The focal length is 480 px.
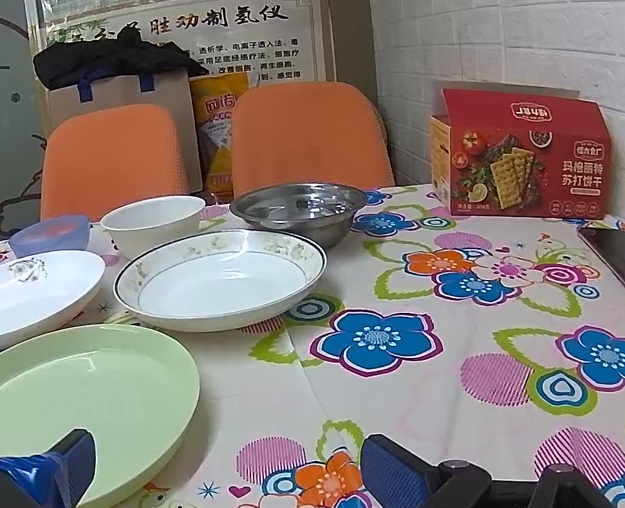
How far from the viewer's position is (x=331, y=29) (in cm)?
143.1

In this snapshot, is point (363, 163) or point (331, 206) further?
point (363, 163)

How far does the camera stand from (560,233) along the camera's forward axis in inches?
20.28

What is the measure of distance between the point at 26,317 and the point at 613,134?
725 mm

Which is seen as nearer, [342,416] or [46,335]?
[342,416]

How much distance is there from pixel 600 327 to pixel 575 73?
0.45 m

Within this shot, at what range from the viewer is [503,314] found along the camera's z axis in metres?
0.35

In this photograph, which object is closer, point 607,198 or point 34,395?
point 34,395

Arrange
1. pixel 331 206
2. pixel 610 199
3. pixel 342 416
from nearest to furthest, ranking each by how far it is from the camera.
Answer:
pixel 342 416, pixel 331 206, pixel 610 199

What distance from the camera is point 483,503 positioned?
81 millimetres

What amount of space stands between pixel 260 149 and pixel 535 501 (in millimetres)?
1050

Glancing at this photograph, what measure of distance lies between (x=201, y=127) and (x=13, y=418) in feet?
4.04

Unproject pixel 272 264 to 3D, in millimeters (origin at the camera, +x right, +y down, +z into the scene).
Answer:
(-36, 9, 439)

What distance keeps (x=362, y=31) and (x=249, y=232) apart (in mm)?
1234

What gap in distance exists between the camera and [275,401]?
0.27 m

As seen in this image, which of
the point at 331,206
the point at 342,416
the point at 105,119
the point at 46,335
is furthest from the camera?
the point at 105,119

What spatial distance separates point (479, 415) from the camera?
0.25 meters

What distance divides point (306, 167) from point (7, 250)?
26.98 inches

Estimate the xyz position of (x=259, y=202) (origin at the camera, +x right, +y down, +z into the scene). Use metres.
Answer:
(-0.058, -0.058, 0.537)

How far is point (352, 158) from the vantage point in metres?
1.11

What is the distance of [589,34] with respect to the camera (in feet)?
1.77

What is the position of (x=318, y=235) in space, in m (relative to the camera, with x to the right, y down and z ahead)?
(0.006, -0.018, 0.469)

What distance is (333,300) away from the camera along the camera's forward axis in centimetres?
38.7
